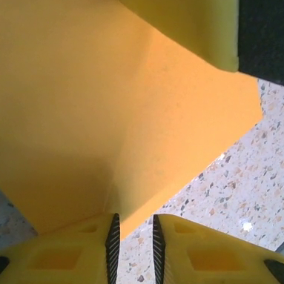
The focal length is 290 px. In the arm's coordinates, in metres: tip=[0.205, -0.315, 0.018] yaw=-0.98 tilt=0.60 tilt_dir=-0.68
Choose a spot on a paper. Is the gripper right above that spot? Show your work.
Paper: pixel (65, 92)
Going straight down, the gripper lands at: (124, 216)
Error right in the picture ≈ -0.018 m
Error up in the picture ≈ 0.046 m
Picture right, in the arm's axes = (cos(yaw), sin(yaw)) = (cos(-0.98), sin(-0.98)) = (0.557, -0.830)
Picture up, in the arm's axes = (-sin(yaw), cos(yaw)) = (0.830, 0.557)
Move = error right × picture right + error up × picture up = -0.018 × (0.557, -0.830) + 0.046 × (0.830, 0.557) = (0.028, 0.041) m
Goal = tip + move = (0.205, -0.315) + (0.028, 0.041) = (0.233, -0.274) m
Length of the move = √(0.028² + 0.041²) = 0.050 m
Lined up (within 0.02 m)? 0.050 ≥ 0.02, so no
